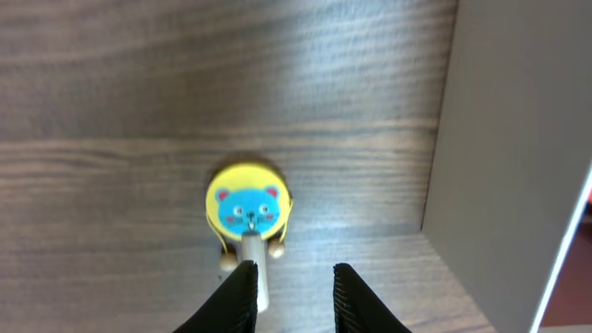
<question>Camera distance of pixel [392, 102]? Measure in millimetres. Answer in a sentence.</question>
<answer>Along the camera's viewing axis, pixel [392, 102] is 170 millimetres out.</answer>
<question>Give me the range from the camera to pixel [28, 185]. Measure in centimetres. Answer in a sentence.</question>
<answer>From the viewpoint of this photo, pixel [28, 185] is 17.5 centimetres away.</answer>
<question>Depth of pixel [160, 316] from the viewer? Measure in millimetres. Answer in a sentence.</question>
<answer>In this image, the depth of pixel [160, 316] is roughly 221 millimetres.</answer>
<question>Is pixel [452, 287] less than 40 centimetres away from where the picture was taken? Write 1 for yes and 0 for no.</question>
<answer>1</answer>
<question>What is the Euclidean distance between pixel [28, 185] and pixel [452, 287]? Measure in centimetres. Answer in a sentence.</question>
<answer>As the crow flies, pixel [28, 185] to pixel [452, 287] is 29.4 centimetres.</answer>
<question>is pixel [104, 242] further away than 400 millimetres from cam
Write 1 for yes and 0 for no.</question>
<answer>0</answer>
